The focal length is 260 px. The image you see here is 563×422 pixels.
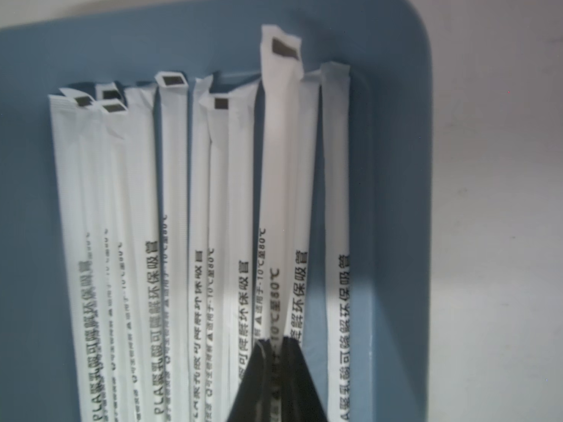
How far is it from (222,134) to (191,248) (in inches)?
2.19

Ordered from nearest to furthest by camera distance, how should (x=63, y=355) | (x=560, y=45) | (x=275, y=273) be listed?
1. (x=275, y=273)
2. (x=560, y=45)
3. (x=63, y=355)

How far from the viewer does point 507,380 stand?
0.130m

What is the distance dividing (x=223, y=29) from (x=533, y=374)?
0.202 m

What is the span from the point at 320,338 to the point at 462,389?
0.073 meters

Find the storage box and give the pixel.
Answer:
(397, 178)

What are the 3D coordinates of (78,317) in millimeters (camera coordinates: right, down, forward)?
(-113, 55, 137)

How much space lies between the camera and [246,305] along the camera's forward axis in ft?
0.427

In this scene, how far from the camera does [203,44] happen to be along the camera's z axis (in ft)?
0.351

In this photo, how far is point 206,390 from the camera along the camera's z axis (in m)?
0.134

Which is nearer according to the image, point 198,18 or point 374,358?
point 198,18

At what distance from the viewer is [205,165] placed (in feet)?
0.408

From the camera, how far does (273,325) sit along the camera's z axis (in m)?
0.087

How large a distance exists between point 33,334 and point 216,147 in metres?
0.130

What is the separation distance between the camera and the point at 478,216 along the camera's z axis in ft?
0.406

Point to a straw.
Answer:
[277, 158]

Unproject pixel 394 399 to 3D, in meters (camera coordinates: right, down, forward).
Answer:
(0.049, 0.077, 0.116)

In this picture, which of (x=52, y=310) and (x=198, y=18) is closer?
(x=198, y=18)

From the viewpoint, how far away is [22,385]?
121 millimetres
